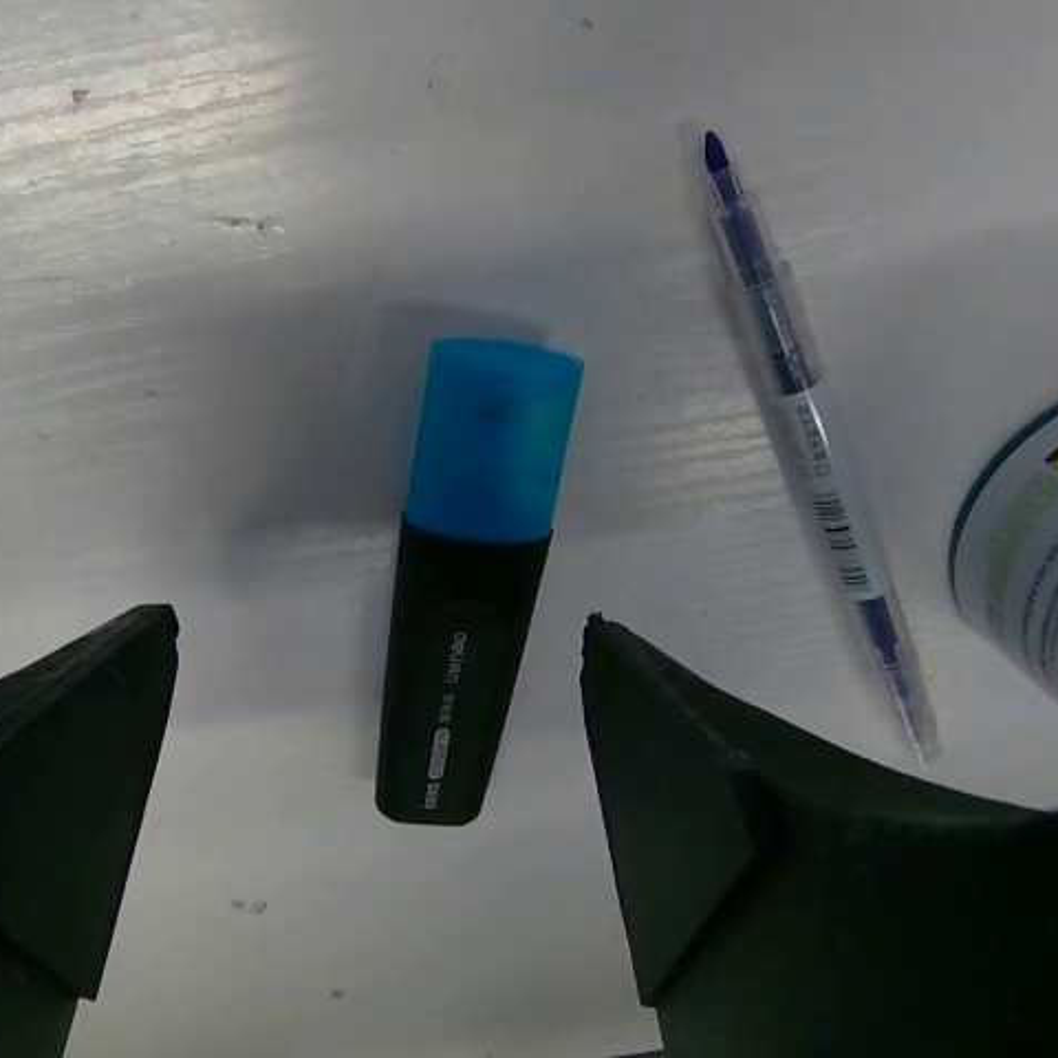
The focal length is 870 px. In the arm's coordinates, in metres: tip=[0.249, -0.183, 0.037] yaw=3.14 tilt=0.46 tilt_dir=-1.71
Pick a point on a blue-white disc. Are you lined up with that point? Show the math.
Blue-white disc: pixel (1048, 563)
Going straight down, the gripper lands at: (369, 570)
Gap right in the picture ≈ 0.117 m
Gap up in the picture ≈ 0.011 m
Picture right, in the arm's axes = (cos(yaw), sin(yaw)) = (cos(3.14), sin(3.14)) = (-1.000, 0.002)
Picture up, in the arm's axes = (-sin(yaw), cos(yaw)) = (-0.002, -1.000)
Move = gap right * picture right + gap up * picture up = 0.117 * (-1.000, 0.002) + 0.011 * (-0.002, -1.000) = (-0.117, -0.011) m
Goal = tip + move = (0.249, -0.183) + (-0.117, -0.011) = (0.132, -0.194) m
Distance to move = sqrt((-0.117)^2 + (-0.011)^2) = 0.118 m
Lined up (within 0.02 m)? 0.118 >= 0.02, so no
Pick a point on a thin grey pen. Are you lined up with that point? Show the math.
Thin grey pen: pixel (805, 430)
Going straight down, the gripper lands at: (369, 570)
Gap right in the picture ≈ 0.080 m
Gap up in the picture ≈ 0.029 m
Picture right, in the arm's axes = (cos(yaw), sin(yaw)) = (cos(3.14), sin(3.14)) = (-1.000, 0.002)
Picture up, in the arm's axes = (-sin(yaw), cos(yaw)) = (-0.002, -1.000)
Move = gap right * picture right + gap up * picture up = 0.080 * (-1.000, 0.002) + 0.029 * (-0.002, -1.000) = (-0.080, -0.029) m
Goal = tip + move = (0.249, -0.183) + (-0.080, -0.029) = (0.169, -0.212) m
Distance to move = sqrt((-0.080)^2 + (-0.029)^2) = 0.085 m
Lined up (within 0.02 m)? 0.085 >= 0.02, so no
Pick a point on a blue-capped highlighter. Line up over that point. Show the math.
Blue-capped highlighter: pixel (474, 585)
Going straight down, the gripper lands at: (369, 570)
Gap right in the picture ≈ 0.018 m
Gap up in the picture ≈ 0.004 m
Picture right, in the arm's axes = (cos(yaw), sin(yaw)) = (cos(3.14), sin(3.14)) = (-1.000, 0.002)
Picture up, in the arm's axes = (-sin(yaw), cos(yaw)) = (-0.002, -1.000)
Move = gap right * picture right + gap up * picture up = 0.018 * (-1.000, 0.002) + 0.004 * (-0.002, -1.000) = (-0.018, -0.004) m
Goal = tip + move = (0.249, -0.183) + (-0.018, -0.004) = (0.231, -0.187) m
Distance to move = sqrt((-0.018)^2 + (-0.004)^2) = 0.018 m
Lined up before moving (within 0.02 m)? 0.018 < 0.02, so yes
